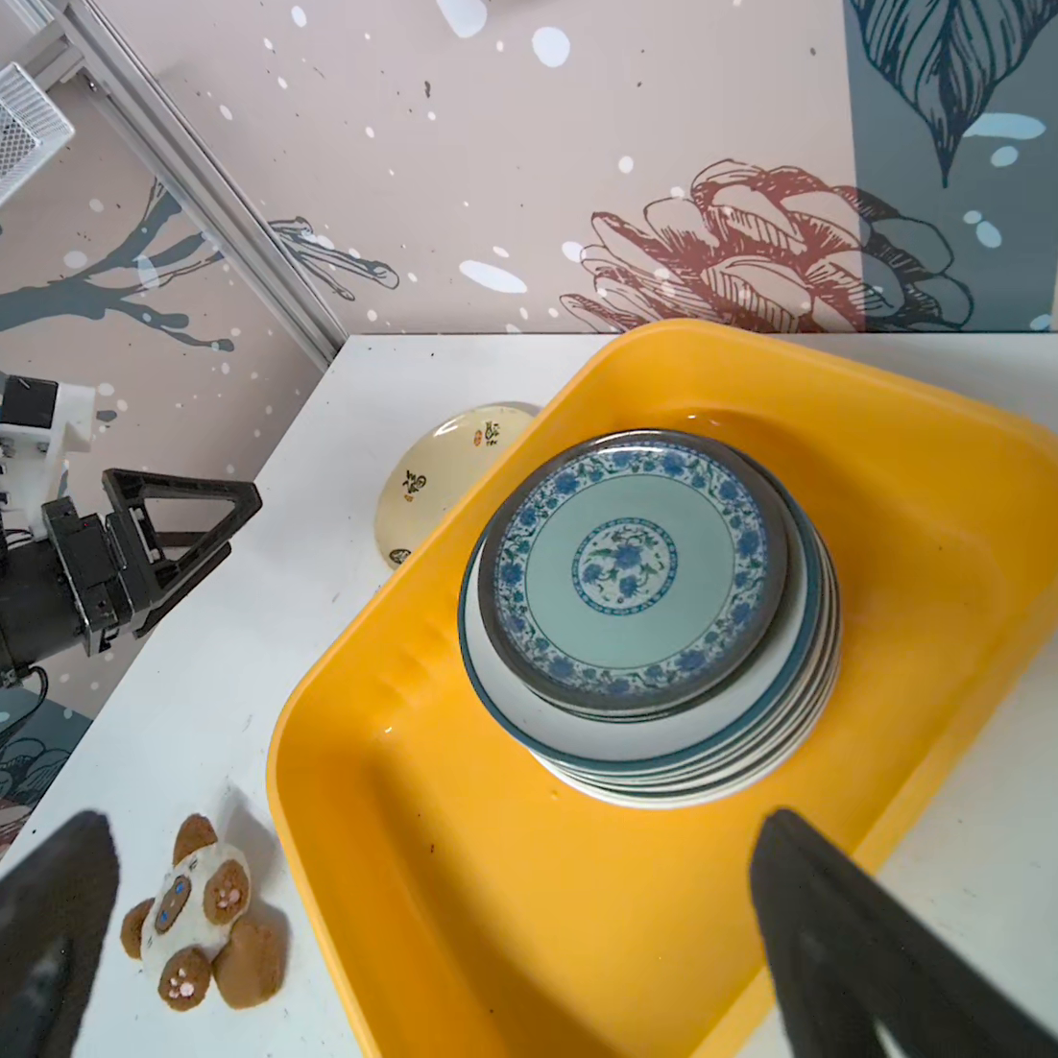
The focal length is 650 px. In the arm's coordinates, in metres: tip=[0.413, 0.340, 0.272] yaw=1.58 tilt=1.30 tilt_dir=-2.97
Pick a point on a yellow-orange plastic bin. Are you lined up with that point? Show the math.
Yellow-orange plastic bin: pixel (530, 920)
Where the gripper would land if lowered vertically: (757, 1037)
Offset right in the picture ≈ -0.090 m
Offset up in the picture ≈ 0.047 m
Picture right, in the arm's axes = (cos(yaw), sin(yaw)) = (cos(1.58), sin(1.58)) = (-0.009, 1.000)
Picture up, in the arm's axes = (-sin(yaw), cos(yaw)) = (-1.000, -0.009)
Move = offset right × picture right + offset up × picture up = -0.090 × (-0.009, 1.000) + 0.047 × (-1.000, -0.009) = (-0.046, -0.090) m
Target = tip + move = (0.413, 0.340) + (-0.046, -0.090) = (0.367, 0.250) m
Distance to move = √((-0.046)² + (-0.090)²) = 0.101 m
Lined up (within 0.02 m)? 0.101 ≥ 0.02, so no
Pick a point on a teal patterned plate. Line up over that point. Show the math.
Teal patterned plate: pixel (633, 560)
Where the gripper would land if lowered vertically: (757, 1037)
Offset right in the picture ≈ 0.010 m (measured parallel to the ground, though from here the point appears left of the landing spot)
Offset up in the picture ≈ 0.176 m
Picture right, in the arm's axes = (cos(yaw), sin(yaw)) = (cos(1.58), sin(1.58)) = (-0.009, 1.000)
Picture up, in the arm's axes = (-sin(yaw), cos(yaw)) = (-1.000, -0.009)
Move = offset right × picture right + offset up × picture up = 0.010 × (-0.009, 1.000) + 0.176 × (-1.000, -0.009) = (-0.176, 0.008) m
Target = tip + move = (0.413, 0.340) + (-0.176, 0.008) = (0.237, 0.348) m
Distance to move = √((-0.176)² + 0.008²) = 0.176 m
Lined up already (within 0.02 m)? 0.176 ≥ 0.02, so no
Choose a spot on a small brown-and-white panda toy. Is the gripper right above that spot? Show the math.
Small brown-and-white panda toy: pixel (184, 927)
Where the gripper would land if lowered vertically: (757, 1037)
Offset right in the picture ≈ -0.290 m
Offset up in the picture ≈ 0.060 m
Picture right, in the arm's axes = (cos(yaw), sin(yaw)) = (cos(1.58), sin(1.58)) = (-0.009, 1.000)
Picture up, in the arm's axes = (-sin(yaw), cos(yaw)) = (-1.000, -0.009)
Move = offset right × picture right + offset up × picture up = -0.290 × (-0.009, 1.000) + 0.060 × (-1.000, -0.009) = (-0.057, -0.291) m
Target = tip + move = (0.413, 0.340) + (-0.057, -0.291) = (0.356, 0.049) m
Distance to move = √((-0.057)² + (-0.291)²) = 0.297 m
Lined up (within 0.02 m)? 0.297 ≥ 0.02, so no
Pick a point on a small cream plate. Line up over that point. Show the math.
Small cream plate: pixel (453, 455)
Where the gripper would land if lowered vertically: (757, 1037)
Offset right in the picture ≈ -0.113 m
Offset up in the picture ≈ 0.350 m
Picture right, in the arm's axes = (cos(yaw), sin(yaw)) = (cos(1.58), sin(1.58)) = (-0.009, 1.000)
Picture up, in the arm's axes = (-sin(yaw), cos(yaw)) = (-1.000, -0.009)
Move = offset right × picture right + offset up × picture up = -0.113 × (-0.009, 1.000) + 0.350 × (-1.000, -0.009) = (-0.349, -0.116) m
Target = tip + move = (0.413, 0.340) + (-0.349, -0.116) = (0.064, 0.224) m
Distance to move = √((-0.349)² + (-0.116)²) = 0.368 m
Lined up already (within 0.02 m)? 0.368 ≥ 0.02, so no
